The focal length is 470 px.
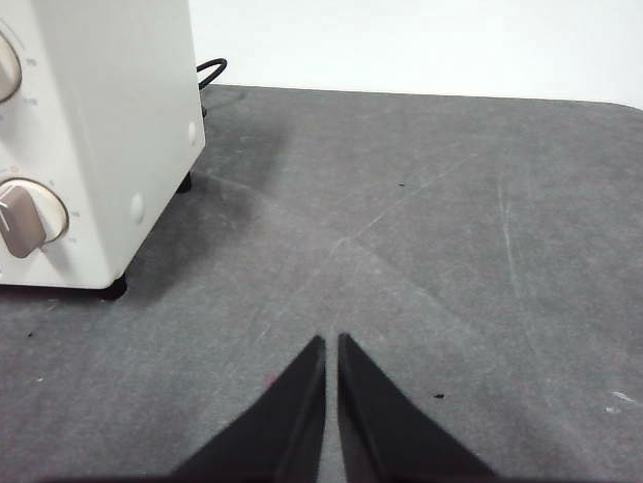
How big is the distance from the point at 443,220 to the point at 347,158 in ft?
0.457

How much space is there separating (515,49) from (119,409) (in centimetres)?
61.7

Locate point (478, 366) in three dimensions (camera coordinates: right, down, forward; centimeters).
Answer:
(8.8, 7.0, 26.1)

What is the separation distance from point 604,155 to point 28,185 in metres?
0.533

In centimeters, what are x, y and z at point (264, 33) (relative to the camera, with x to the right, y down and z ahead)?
(-7.6, -27.7, 62.3)

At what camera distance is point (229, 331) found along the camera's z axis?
278 millimetres

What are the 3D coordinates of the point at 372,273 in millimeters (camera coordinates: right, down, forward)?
(36, 22, 327)

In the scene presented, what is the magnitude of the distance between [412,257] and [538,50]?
434 millimetres

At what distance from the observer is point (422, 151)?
0.501 meters

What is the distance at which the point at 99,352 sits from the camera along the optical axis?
0.861 ft

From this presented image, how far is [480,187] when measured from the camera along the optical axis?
436 millimetres

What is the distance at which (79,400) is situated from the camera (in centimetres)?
23.7

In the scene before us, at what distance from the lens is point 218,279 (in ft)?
1.038

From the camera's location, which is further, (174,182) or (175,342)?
(174,182)

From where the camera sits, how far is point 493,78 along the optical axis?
0.634 meters

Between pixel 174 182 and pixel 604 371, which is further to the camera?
pixel 174 182

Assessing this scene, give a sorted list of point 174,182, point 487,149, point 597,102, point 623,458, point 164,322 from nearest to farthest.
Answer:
point 623,458 → point 164,322 → point 174,182 → point 487,149 → point 597,102

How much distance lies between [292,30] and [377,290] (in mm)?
444

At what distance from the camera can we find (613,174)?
46.9cm

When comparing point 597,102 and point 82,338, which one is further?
point 597,102

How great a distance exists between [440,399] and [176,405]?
0.134m

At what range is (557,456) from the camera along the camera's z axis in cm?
21.9

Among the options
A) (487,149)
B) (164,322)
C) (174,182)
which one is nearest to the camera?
(164,322)
